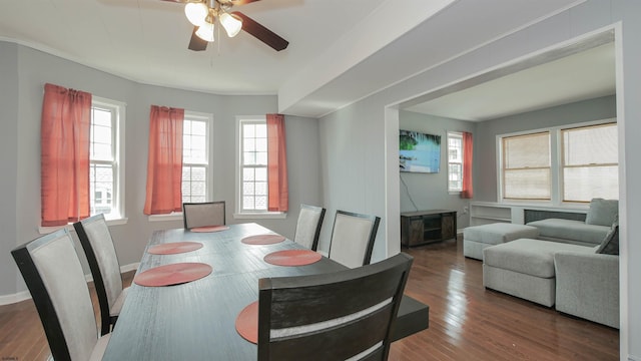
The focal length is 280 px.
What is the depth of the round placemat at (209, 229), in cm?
275.0
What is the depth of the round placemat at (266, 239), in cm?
223.7
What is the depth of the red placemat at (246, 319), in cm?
92.9
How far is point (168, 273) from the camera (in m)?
1.42
